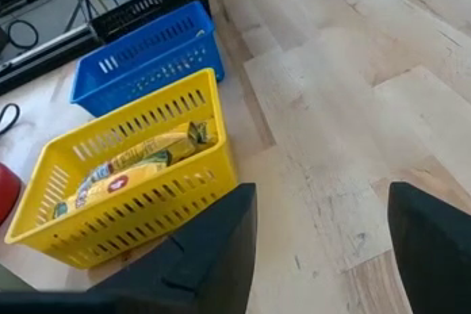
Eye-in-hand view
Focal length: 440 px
Q1. Which side edge, right or left, would the yellow basket at (121, 221) leave the frame through if it took the shortest horizontal path out?
A1. left

Q2. Which side border of the image, left or right, has more space between it and the yellow basket at (121, 221)?
A2. right

